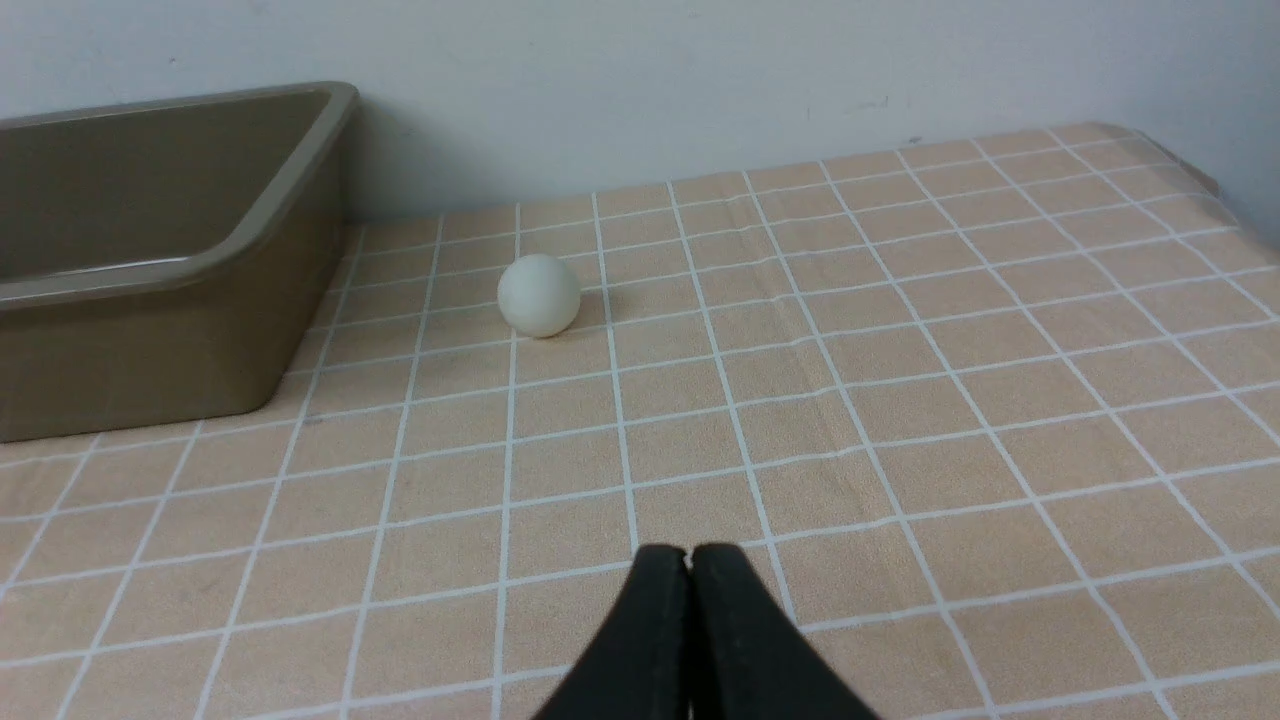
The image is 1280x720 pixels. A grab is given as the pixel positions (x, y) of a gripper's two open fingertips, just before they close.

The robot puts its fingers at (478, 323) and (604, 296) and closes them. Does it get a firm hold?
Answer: Yes

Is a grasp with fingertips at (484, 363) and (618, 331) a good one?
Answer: No

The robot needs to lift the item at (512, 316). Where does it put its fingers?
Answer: [[492, 301], [596, 335]]

